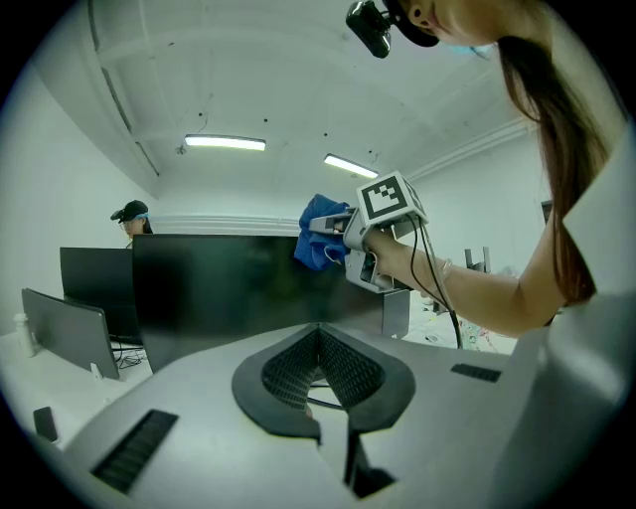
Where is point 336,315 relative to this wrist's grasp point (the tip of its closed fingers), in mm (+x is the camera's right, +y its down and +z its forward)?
(41, 104, 236)

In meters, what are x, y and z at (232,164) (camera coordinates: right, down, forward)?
(-1.798, -1.850, 2.711)

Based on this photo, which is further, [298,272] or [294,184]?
[294,184]

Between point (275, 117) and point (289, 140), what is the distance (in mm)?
536

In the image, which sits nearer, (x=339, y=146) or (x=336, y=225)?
(x=336, y=225)

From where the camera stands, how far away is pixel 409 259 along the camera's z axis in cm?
19.1

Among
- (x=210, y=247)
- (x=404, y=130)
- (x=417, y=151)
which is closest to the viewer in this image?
(x=210, y=247)

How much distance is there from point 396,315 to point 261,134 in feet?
10.304

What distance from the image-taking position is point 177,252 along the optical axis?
0.728 feet

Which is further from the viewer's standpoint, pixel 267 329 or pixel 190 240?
pixel 267 329

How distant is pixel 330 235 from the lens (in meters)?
0.270

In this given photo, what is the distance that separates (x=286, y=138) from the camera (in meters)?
2.362

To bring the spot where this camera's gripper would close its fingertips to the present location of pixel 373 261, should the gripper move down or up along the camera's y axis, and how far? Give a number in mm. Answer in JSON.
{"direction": "up", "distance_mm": 36}

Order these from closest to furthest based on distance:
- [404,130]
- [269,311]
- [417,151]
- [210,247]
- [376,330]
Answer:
[210,247] → [269,311] → [376,330] → [404,130] → [417,151]

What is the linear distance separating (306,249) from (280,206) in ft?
10.834

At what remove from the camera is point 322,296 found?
1.094ft

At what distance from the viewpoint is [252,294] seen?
0.275m

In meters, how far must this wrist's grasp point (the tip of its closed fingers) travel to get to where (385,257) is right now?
0.147

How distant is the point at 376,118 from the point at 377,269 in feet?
9.766

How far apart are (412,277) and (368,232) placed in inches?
3.58

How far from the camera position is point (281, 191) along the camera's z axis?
11.052 feet

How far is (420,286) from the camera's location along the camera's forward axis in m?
0.182

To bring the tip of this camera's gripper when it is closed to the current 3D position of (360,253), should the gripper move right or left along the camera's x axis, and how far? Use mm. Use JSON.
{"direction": "right", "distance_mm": 58}

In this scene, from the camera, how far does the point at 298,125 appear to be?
211.8 centimetres

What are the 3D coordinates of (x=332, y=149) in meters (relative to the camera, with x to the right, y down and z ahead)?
(0.329, -2.070, 2.720)

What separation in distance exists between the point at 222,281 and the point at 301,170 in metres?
3.583

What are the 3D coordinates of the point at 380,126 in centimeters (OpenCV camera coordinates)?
(113.0, -220.3, 209.5)
